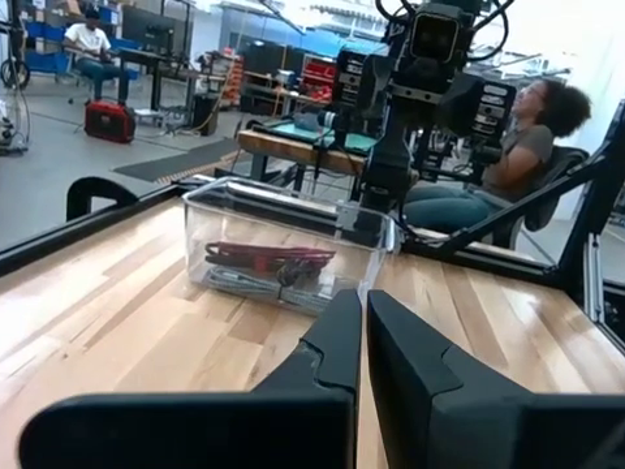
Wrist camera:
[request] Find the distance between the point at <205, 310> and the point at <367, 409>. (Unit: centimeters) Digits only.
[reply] 20.1
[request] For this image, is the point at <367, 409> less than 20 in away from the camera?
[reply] Yep.
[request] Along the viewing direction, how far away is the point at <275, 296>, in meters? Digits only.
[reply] 0.493
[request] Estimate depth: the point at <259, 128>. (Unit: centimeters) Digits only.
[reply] 193.8
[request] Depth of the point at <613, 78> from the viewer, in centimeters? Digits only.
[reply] 443.7
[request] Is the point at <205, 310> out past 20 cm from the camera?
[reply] Yep.
